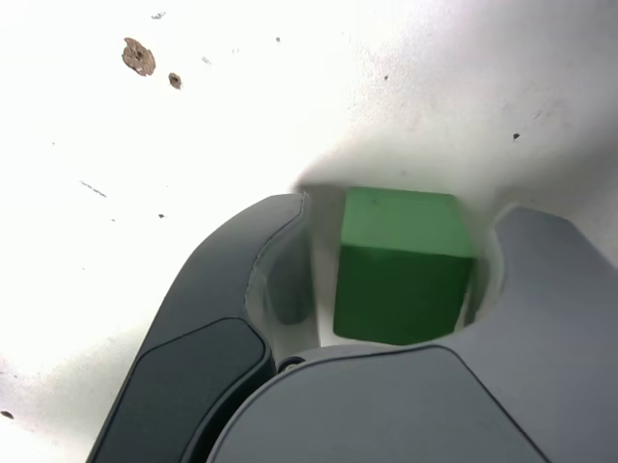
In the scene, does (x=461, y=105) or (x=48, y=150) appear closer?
(x=461, y=105)

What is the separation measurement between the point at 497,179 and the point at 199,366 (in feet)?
0.389

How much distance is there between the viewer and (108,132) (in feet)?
0.490

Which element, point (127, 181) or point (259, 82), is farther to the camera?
point (127, 181)

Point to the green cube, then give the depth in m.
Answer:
(400, 261), 0.113 m

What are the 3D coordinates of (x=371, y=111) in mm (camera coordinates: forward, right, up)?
(129, 22, 41)

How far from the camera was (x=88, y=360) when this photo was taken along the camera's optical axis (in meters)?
0.239

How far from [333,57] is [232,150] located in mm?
51

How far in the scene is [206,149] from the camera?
146mm

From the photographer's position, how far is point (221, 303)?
0.078m

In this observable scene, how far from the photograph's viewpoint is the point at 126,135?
0.149 metres

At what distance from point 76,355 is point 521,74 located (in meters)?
0.277

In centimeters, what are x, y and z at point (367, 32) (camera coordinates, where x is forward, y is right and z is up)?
(11.6, 1.9, 6.2)

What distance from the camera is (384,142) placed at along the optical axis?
13.4 cm

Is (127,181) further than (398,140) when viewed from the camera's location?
Yes

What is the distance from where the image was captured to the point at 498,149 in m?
0.129

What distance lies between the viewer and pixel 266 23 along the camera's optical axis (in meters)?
0.120

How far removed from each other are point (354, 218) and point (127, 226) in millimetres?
109
